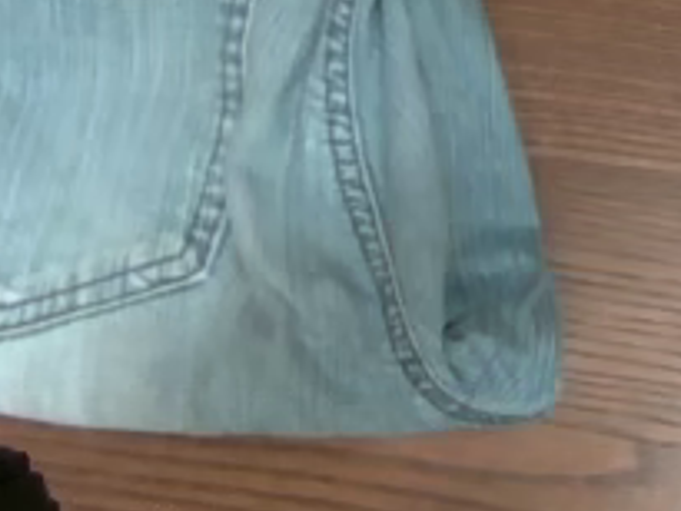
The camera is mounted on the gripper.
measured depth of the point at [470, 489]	0.34 m
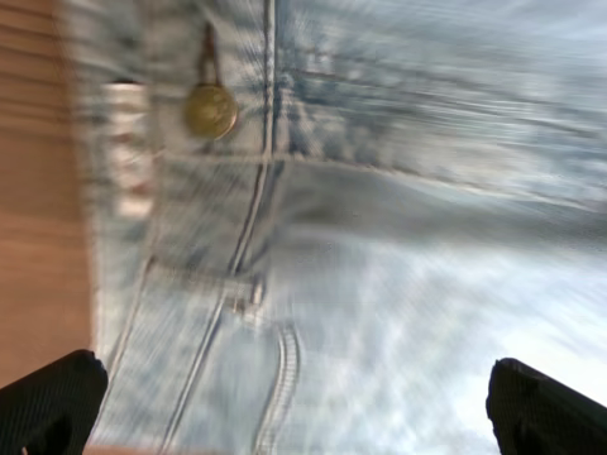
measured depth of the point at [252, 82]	0.14 m
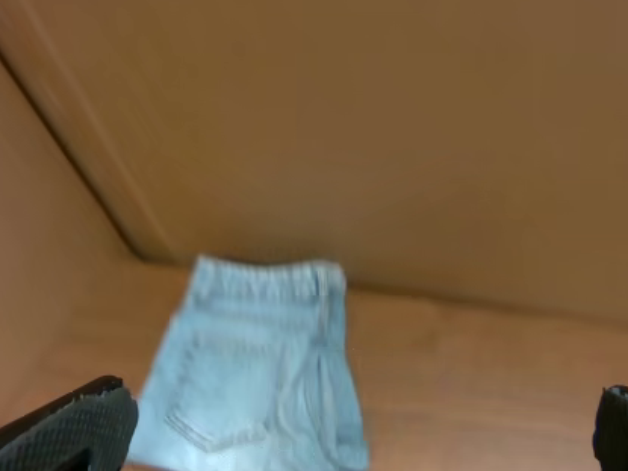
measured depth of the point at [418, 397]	0.58 m
